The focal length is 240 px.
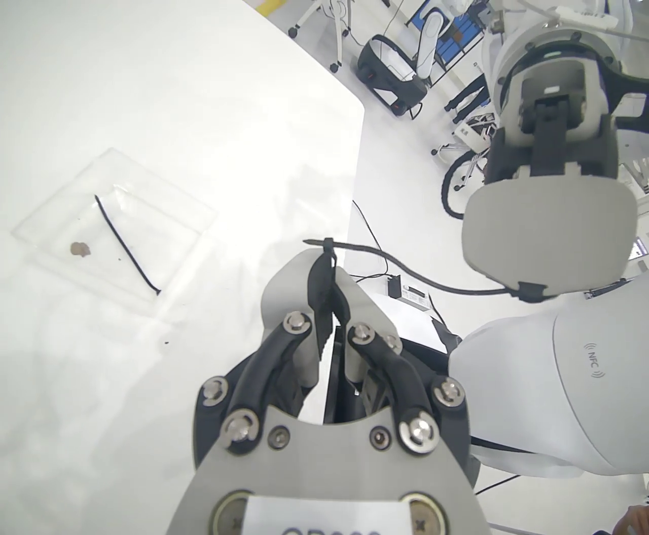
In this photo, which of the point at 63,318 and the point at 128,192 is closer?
the point at 63,318

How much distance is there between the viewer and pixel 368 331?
8.8 cm

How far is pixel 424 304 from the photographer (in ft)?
4.34

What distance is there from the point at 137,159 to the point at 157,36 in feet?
0.69

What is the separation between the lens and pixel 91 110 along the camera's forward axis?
0.696 ft

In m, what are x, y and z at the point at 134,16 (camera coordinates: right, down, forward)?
(-0.255, -0.325, 0.277)

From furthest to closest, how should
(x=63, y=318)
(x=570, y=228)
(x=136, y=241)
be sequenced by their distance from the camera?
1. (x=136, y=241)
2. (x=63, y=318)
3. (x=570, y=228)

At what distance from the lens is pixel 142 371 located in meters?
0.17

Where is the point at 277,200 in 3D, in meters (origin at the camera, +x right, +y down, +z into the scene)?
(-0.067, -0.085, 0.306)

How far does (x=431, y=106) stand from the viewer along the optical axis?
3163mm

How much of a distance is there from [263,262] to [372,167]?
5.749 ft

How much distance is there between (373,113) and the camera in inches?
83.57

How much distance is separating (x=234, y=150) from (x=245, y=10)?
37.6 cm

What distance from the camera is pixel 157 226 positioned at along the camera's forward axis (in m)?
0.21

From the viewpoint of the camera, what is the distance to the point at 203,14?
1.164 feet

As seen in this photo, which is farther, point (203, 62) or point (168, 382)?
point (203, 62)

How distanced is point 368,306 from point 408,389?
0.127 ft
